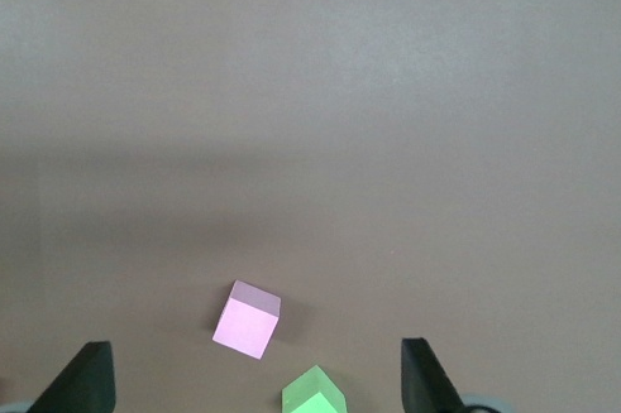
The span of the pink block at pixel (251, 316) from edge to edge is 63 millimetres.
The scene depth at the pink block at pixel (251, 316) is 581 millimetres.
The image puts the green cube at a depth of 595 millimetres.
